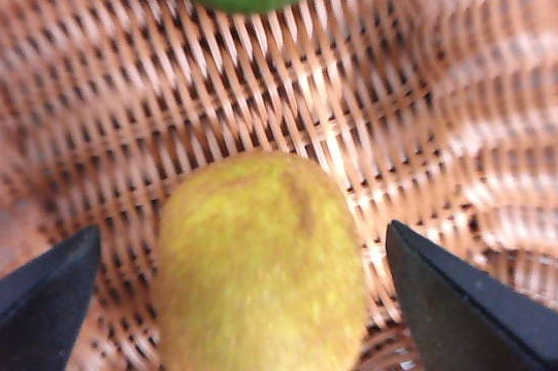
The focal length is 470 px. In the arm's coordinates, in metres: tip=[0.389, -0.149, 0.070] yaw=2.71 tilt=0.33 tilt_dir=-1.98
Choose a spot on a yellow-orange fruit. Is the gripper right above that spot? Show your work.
Yellow-orange fruit: pixel (258, 263)
Where the gripper would land: (248, 236)
Error right in the picture ≈ 0.002 m
Error up in the picture ≈ -0.001 m
Picture right, in the arm's axes = (cos(yaw), sin(yaw)) = (cos(2.71), sin(2.71)) = (-0.908, 0.418)
Picture up, in the arm's axes = (-sin(yaw), cos(yaw)) = (-0.418, -0.908)
Move = error right · picture right + error up · picture up = 0.002 · (-0.908, 0.418) + (-0.001) · (-0.418, -0.908) = (-0.001, 0.002) m
Goal = tip + move = (0.389, -0.149) + (-0.001, 0.002) = (0.388, -0.147) m
Length of the move = √((-0.001)² + 0.002²) = 0.002 m
Lined up (within 0.02 m)? 0.002 < 0.02, so yes
